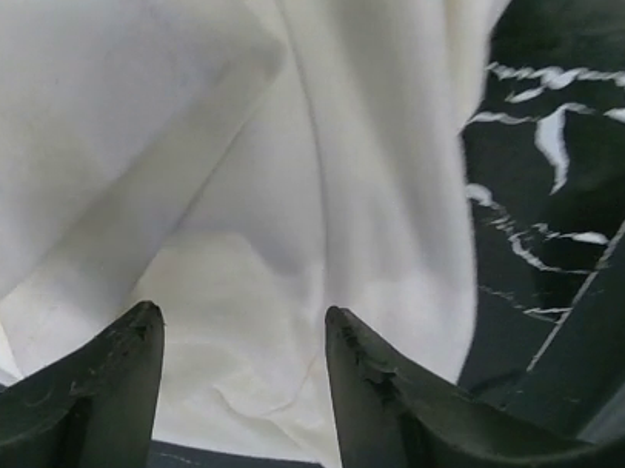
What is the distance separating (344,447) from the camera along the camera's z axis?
12.4 cm

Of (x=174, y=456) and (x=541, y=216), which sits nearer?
(x=541, y=216)

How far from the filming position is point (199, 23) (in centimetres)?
11.6

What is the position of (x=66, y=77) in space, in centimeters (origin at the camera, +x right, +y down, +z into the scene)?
(-5.4, -3.5, 12.8)

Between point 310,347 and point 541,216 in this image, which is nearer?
point 541,216

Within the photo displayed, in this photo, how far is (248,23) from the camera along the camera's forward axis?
0.117 metres

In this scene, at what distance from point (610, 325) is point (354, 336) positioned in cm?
10.1

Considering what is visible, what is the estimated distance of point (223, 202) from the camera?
149mm

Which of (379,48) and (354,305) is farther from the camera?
(354,305)

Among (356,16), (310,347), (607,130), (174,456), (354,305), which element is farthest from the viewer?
(174,456)

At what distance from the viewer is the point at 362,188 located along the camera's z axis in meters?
0.140

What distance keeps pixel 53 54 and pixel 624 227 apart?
14.3 centimetres

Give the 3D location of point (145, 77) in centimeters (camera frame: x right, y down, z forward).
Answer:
(-3.6, -3.3, 12.5)

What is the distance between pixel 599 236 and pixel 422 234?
0.161ft

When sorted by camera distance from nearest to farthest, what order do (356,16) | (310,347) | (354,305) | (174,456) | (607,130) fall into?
(356,16), (607,130), (354,305), (310,347), (174,456)

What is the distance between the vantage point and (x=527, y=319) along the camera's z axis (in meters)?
0.185

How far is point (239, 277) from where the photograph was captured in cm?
16.7

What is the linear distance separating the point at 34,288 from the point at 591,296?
160mm

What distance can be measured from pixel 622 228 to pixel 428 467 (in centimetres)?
11.5

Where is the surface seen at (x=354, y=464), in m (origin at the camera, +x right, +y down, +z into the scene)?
(0.008, 0.043, 0.112)

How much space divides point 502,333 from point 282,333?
0.068m

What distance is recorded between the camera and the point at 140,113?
0.130 metres

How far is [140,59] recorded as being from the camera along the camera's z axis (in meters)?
0.123
